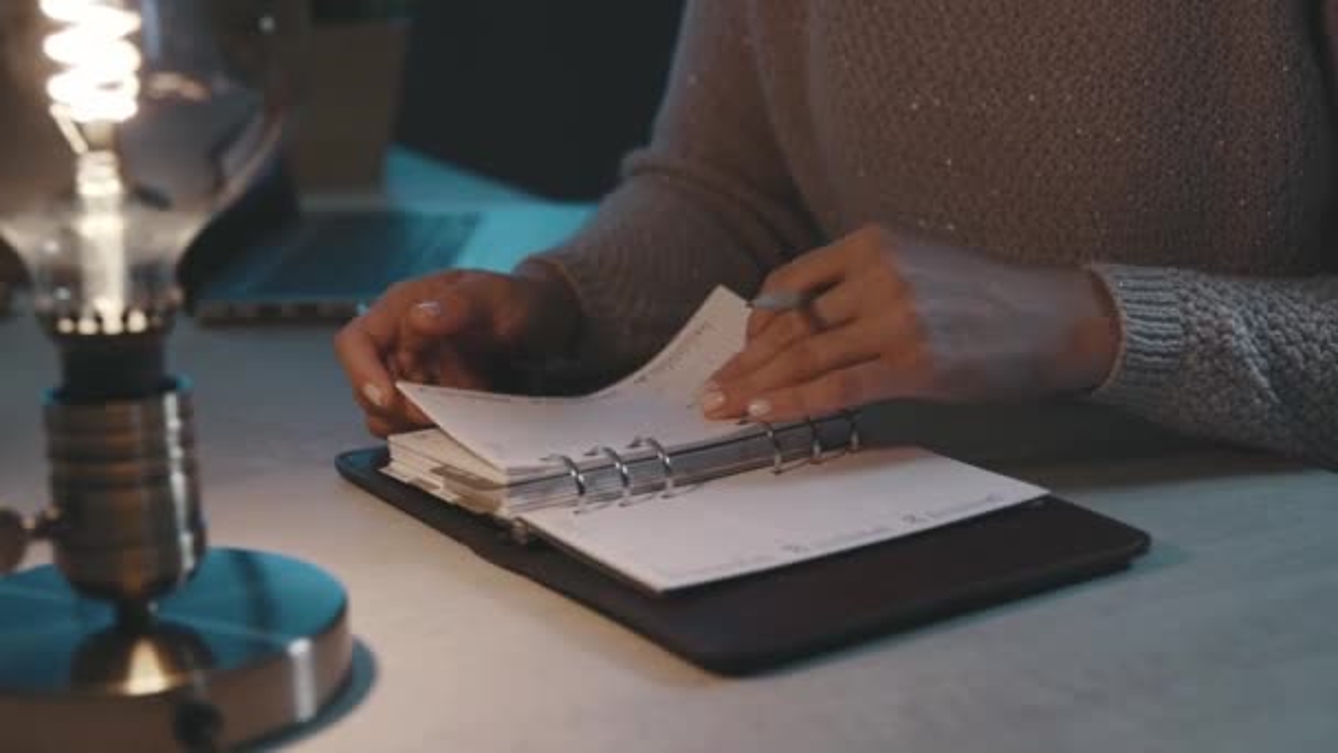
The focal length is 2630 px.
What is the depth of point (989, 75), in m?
1.24
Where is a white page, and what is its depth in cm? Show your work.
Location: (777, 518)
Opposite edges: (522, 518), (1037, 487)
Size in pixels = √((1037 − 522)² + (518 − 487)²) = 516 px
Real size ≈ 19.2 cm
Depth = focal length × real size ÷ size in pixels = 2630 × 19.2 ÷ 516 = 97.9 cm
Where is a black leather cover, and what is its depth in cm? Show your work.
Location: (806, 588)
Opposite edges: (344, 476), (1136, 555)
Size in pixels = √((1136 − 344)² + (555 − 476)²) = 796 px
Real size ≈ 28.1 cm
Depth = focal length × real size ÷ size in pixels = 2630 × 28.1 ÷ 796 = 92.8 cm
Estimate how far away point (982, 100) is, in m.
1.25
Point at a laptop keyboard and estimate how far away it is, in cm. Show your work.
Location: (364, 252)
Opposite edges: (254, 280), (476, 225)
Size in pixels = √((476 − 254)² + (280 − 225)²) = 229 px
Real size ≈ 14.6 cm
Depth = focal length × real size ÷ size in pixels = 2630 × 14.6 ÷ 229 = 167.7 cm
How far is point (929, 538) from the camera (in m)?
0.97
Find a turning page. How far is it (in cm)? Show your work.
Location: (606, 408)
Opposite edges: (456, 439), (742, 342)
Size in pixels = √((742 − 456)² + (439 − 342)²) = 302 px
Real size ≈ 12.3 cm
Depth = focal length × real size ÷ size in pixels = 2630 × 12.3 ÷ 302 = 107.1 cm
